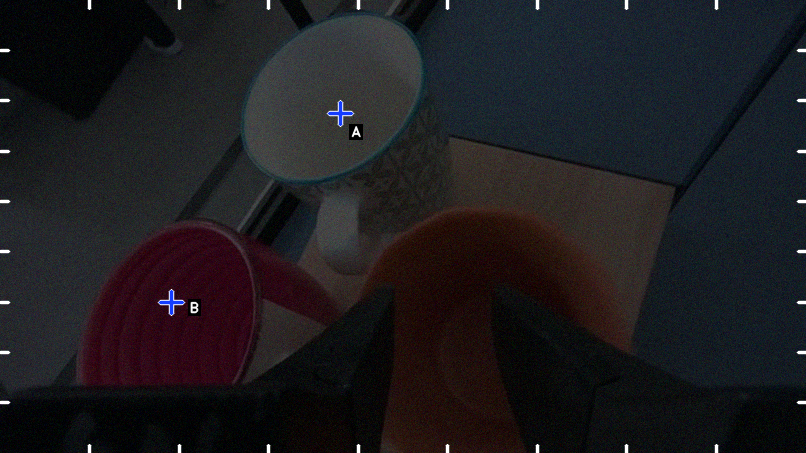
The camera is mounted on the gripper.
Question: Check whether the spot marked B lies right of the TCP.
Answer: no

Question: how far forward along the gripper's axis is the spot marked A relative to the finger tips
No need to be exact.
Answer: 0.07 metres

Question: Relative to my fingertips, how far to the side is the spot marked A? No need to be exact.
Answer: left 0.04 metres

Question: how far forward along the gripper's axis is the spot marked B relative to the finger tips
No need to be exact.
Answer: 0.06 metres

